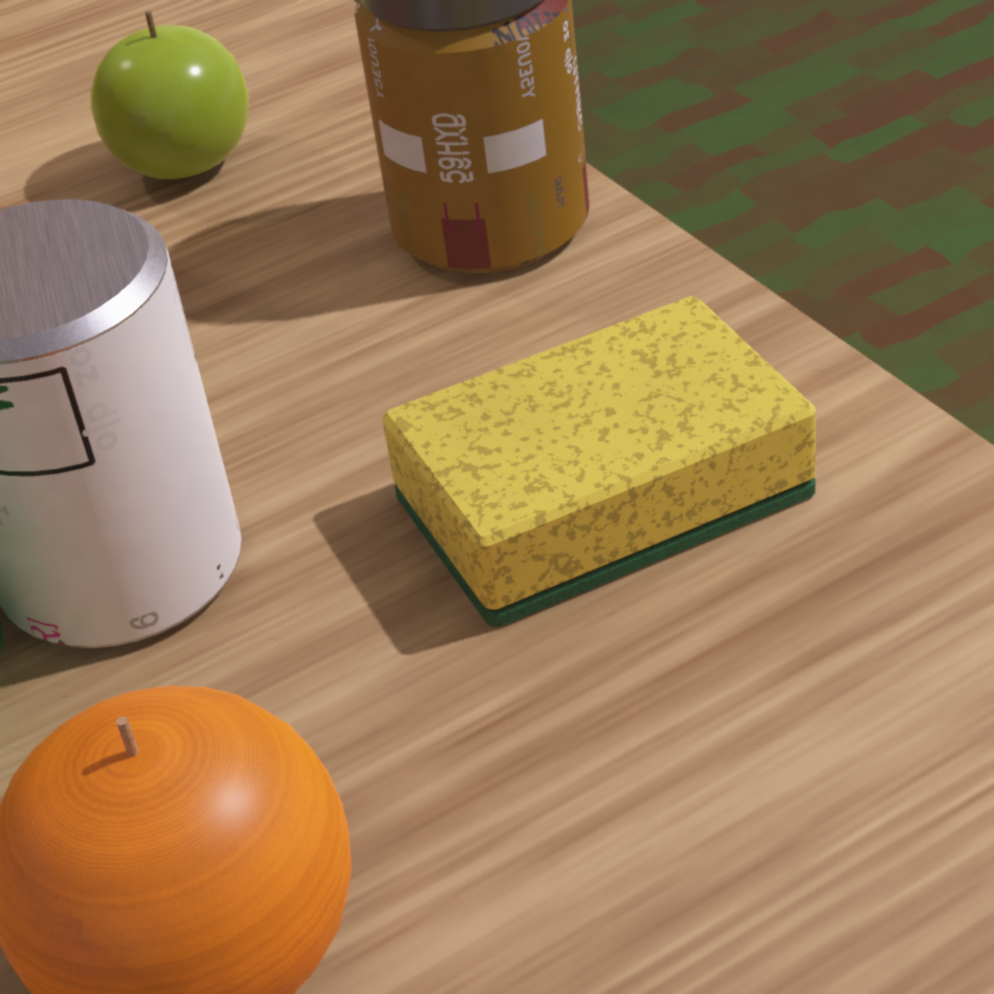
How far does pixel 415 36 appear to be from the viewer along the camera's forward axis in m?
0.62

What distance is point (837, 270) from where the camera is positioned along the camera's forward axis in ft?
7.31

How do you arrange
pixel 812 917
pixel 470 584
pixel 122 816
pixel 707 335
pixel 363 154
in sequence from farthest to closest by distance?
pixel 363 154
pixel 707 335
pixel 470 584
pixel 812 917
pixel 122 816

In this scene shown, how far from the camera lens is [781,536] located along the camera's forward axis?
1.823 feet

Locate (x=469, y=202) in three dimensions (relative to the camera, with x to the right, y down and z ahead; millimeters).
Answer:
(-9, -101, 651)

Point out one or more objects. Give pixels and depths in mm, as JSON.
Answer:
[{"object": "sponge", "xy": [599, 457], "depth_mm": 539}]

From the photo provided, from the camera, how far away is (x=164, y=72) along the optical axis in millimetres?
712

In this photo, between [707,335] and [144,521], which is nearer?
[144,521]

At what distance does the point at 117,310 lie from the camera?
1.601ft

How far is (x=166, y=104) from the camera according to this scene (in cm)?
71.2

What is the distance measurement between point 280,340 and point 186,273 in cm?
6.2

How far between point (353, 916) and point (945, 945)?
5.58 inches

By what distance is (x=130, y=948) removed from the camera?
398mm

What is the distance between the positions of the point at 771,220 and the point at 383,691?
187.7cm

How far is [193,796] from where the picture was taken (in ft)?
1.33

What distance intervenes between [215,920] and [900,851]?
170 mm

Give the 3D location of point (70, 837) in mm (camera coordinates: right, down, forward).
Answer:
(-90, 72, 403)
